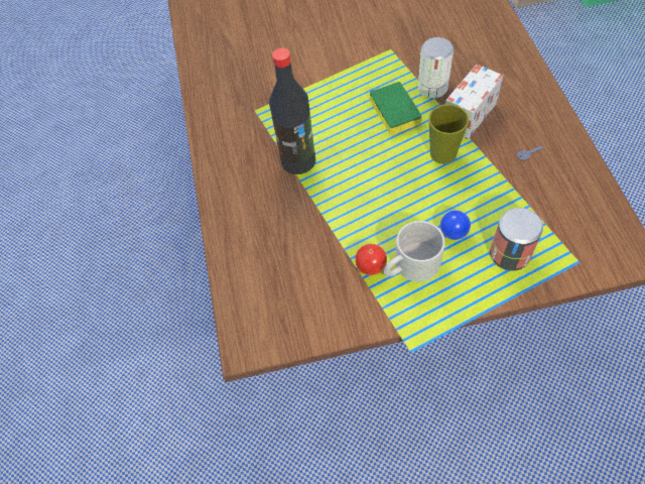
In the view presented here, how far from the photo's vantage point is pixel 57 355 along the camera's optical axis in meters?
1.966

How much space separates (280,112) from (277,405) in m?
0.995

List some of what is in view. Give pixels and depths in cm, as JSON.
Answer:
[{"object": "can", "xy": [434, 67], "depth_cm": 132.0}, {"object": "bottle", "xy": [291, 118], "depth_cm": 117.2}, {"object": "ball", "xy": [455, 225], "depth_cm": 117.3}, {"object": "cup", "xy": [446, 123], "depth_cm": 128.6}]

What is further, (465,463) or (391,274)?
(465,463)

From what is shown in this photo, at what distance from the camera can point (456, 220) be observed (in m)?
1.174

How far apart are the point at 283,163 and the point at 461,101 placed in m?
0.385

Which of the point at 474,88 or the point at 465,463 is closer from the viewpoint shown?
the point at 474,88

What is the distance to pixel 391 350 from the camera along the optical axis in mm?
1902

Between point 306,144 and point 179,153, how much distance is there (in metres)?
1.224

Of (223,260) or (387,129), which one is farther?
(387,129)

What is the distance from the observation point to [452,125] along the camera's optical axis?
4.220 feet

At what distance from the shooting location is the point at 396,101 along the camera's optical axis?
1371 millimetres

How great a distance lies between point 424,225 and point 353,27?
64.1cm

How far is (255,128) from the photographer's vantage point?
1.399 m

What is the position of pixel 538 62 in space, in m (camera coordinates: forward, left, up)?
(1.438, -0.491, 0.409)

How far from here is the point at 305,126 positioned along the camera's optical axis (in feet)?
3.974

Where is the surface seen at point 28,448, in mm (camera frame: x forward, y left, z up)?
(1820, 880, -618)

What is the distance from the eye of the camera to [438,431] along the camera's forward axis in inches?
69.79
